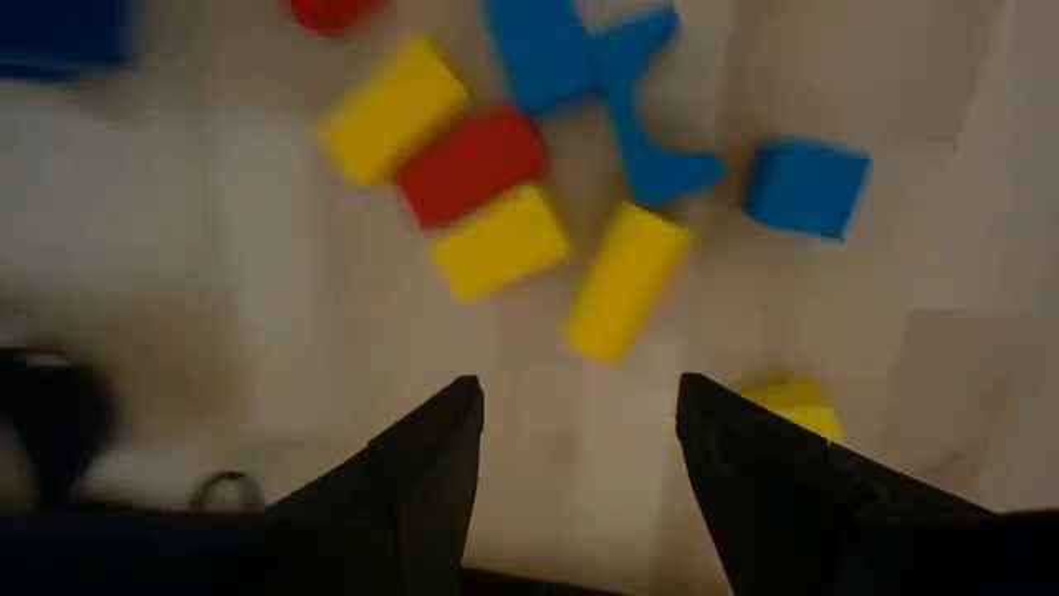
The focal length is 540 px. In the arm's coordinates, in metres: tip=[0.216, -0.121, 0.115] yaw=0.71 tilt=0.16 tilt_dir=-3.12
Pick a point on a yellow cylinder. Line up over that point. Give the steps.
Yellow cylinder: at (626, 283)
Where the gripper would land: (593, 288)
Offset right in the image ≈ 0.012 m
Offset up in the image ≈ 0.003 m
Image right, in the arm's axes = (cos(yaw), sin(yaw)) = (cos(0.71), sin(0.71)) = (0.758, 0.652)
Image up, in the arm's axes = (-sin(yaw), cos(yaw)) = (-0.652, 0.758)
Move = offset right * image right + offset up * image up = 0.012 * (0.758, 0.652) + 0.003 * (-0.652, 0.758) = (0.007, 0.010) m
New position = tip + move = (0.216, -0.121) + (0.007, 0.010) = (0.223, -0.111) m
Length of the move = sqrt(0.007^2 + 0.010^2) = 0.012 m
Lined up before the move (within 0.02 m)? 0.012 < 0.02, so yes
